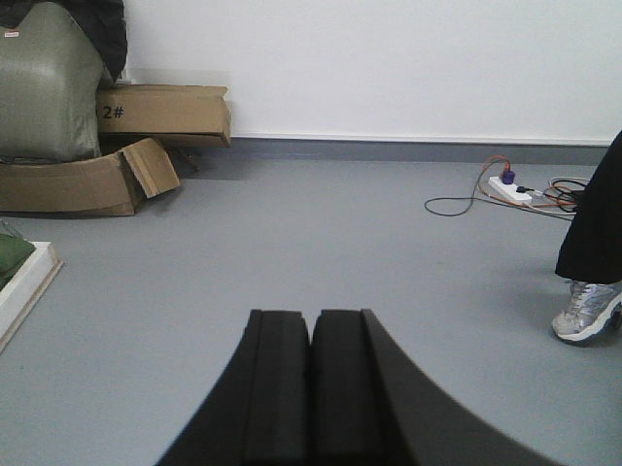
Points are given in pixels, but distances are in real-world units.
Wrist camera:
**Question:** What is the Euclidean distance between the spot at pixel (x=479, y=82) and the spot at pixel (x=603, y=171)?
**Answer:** roughly 113.5cm

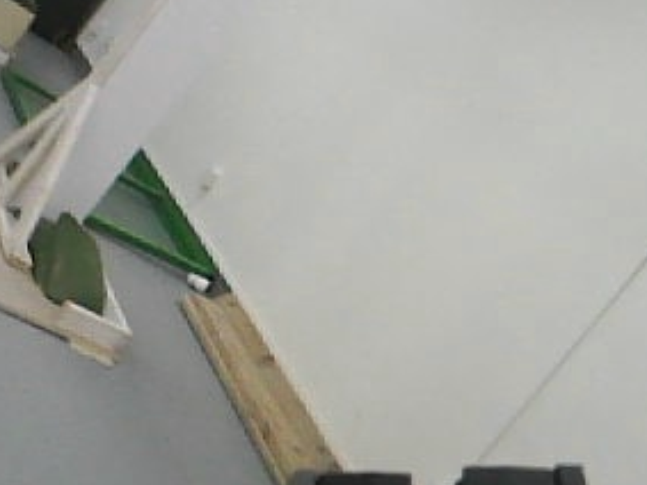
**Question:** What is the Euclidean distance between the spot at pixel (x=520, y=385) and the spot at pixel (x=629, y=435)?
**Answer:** roughly 93.1cm

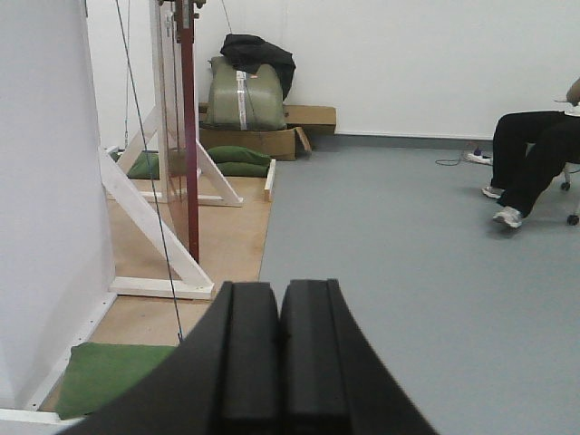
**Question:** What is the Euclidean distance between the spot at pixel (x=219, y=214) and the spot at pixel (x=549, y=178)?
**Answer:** roughly 182.9cm

